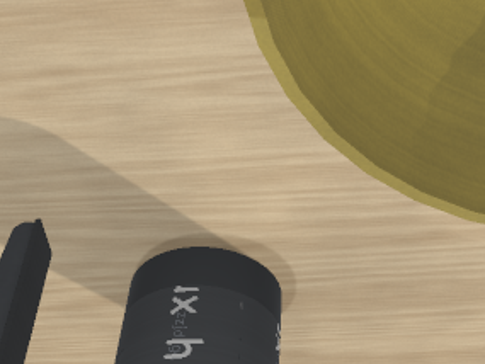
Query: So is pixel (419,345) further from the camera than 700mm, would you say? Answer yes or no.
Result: No.
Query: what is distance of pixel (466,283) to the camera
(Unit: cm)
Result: 30.6cm.
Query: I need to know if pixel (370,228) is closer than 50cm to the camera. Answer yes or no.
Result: Yes.
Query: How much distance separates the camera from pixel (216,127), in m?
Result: 0.261m.
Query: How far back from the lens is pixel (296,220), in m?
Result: 0.288m.
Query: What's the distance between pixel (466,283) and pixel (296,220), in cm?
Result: 6.4cm.
